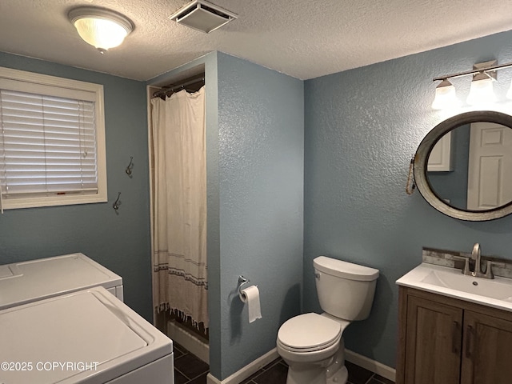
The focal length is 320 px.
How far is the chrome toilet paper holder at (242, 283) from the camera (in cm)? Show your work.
Endpoints: (246, 278), (239, 294)
Actual span ≈ 12.7 cm
Span in pixels = √((246 − 239)² + (294 − 278)²) = 17 px
Distance from the camera = focal length × actual span ÷ span in pixels = 320 × 12.7 ÷ 17 = 239.1 cm
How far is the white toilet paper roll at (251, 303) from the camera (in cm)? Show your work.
Endpoints: (248, 287), (258, 319)
Actual span ≈ 23.3 cm
Span in pixels = √((258 − 248)² + (319 − 287)²) = 34 px
Distance from the camera = focal length × actual span ÷ span in pixels = 320 × 23.3 ÷ 34 = 219.3 cm
